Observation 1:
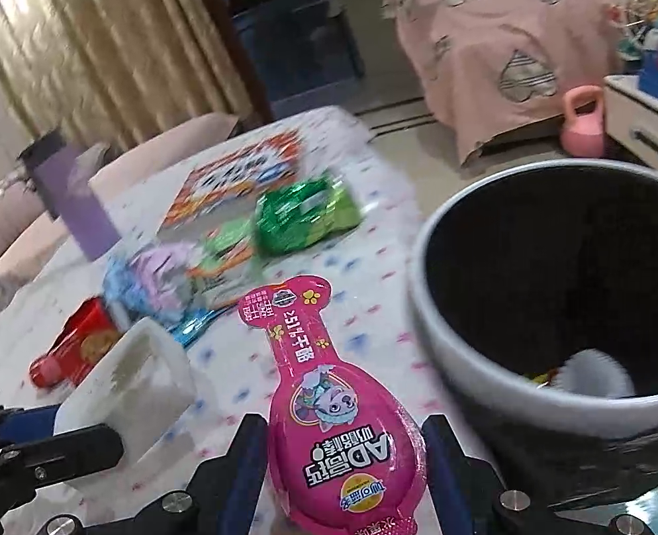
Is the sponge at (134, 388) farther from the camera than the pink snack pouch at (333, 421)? yes
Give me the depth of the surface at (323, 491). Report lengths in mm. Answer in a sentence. The surface at (323, 491) appears at a camera distance of 89 mm.
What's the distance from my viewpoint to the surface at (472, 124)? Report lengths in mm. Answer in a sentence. The camera's distance to the surface at (472, 124) comes out to 1243 mm.
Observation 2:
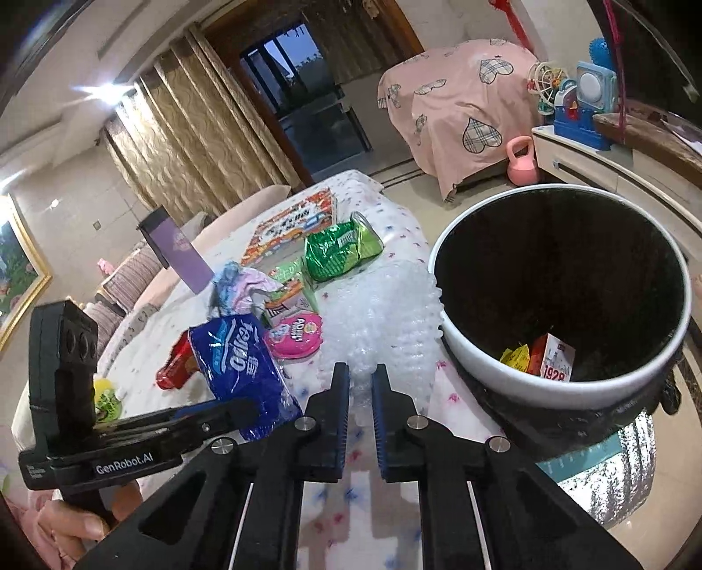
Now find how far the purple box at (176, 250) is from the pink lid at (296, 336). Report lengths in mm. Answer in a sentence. As the crow flies, the pink lid at (296, 336) to the purple box at (176, 250) is 380 mm.
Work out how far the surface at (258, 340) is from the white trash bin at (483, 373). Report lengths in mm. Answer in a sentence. The white trash bin at (483, 373) lies at a distance from the surface at (258, 340) of about 146 mm.
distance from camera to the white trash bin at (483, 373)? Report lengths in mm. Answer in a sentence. From the viewpoint of this photo, the white trash bin at (483, 373) is 124 mm away.
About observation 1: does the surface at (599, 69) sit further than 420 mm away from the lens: yes
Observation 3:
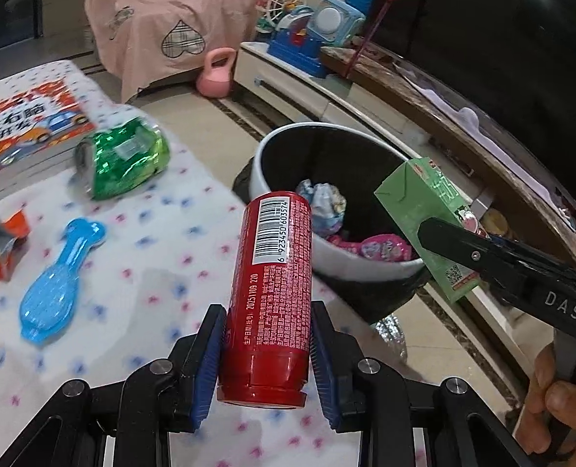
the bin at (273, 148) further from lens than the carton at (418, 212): yes
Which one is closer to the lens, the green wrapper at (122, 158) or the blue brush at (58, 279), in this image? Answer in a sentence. In this photo, of the green wrapper at (122, 158) and the blue brush at (58, 279), the one closer to the camera is the blue brush.
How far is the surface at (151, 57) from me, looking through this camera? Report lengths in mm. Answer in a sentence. The surface at (151, 57) is at a depth of 1041 mm.
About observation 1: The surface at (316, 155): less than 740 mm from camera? yes
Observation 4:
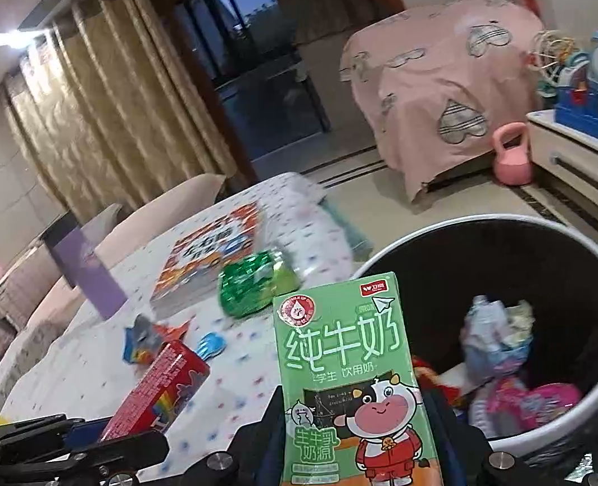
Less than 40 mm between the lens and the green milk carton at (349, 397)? no
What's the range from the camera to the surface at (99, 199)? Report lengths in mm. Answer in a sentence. The surface at (99, 199) is at a depth of 2430 mm.
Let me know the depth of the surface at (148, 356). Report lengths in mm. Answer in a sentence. From the lens, the surface at (148, 356) is about 336 mm away.
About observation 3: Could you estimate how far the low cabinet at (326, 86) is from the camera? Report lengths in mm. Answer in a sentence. The range from the camera to the low cabinet at (326, 86) is 994 mm.
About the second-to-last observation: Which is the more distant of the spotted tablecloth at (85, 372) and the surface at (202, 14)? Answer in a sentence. Of the pair the spotted tablecloth at (85, 372) and the surface at (202, 14), the one farther out is the surface at (202, 14).
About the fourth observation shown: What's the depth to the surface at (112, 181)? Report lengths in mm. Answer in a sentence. The distance from the camera to the surface at (112, 181) is 2362 mm.
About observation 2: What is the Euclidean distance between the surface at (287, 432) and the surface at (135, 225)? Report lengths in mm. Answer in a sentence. The vector from the surface at (287, 432) to the surface at (135, 225) has a length of 3414 mm.
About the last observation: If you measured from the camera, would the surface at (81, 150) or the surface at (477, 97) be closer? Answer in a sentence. Looking at the surface at (81, 150) and the surface at (477, 97), the camera sits closer to the surface at (477, 97).
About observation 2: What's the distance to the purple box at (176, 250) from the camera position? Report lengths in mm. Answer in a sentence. The purple box at (176, 250) is at a depth of 427 mm.
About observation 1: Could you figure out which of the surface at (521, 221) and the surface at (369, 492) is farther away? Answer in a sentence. Checking the surface at (521, 221) against the surface at (369, 492), the farther from the camera turns out to be the surface at (521, 221).
